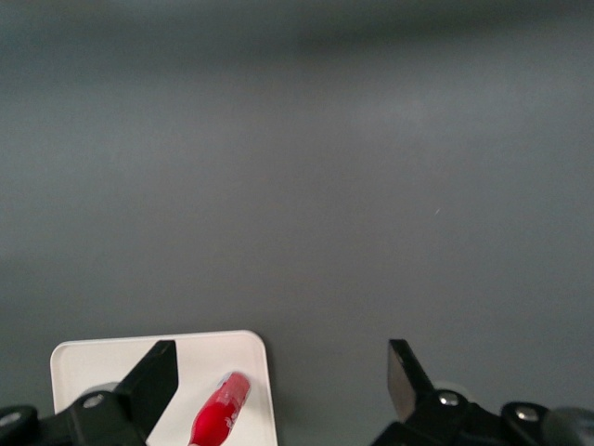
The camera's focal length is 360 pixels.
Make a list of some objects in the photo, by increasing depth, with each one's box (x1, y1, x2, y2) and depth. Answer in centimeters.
- red bottle: [189, 372, 251, 446], 45.8 cm
- white tray: [50, 331, 278, 446], 60.8 cm

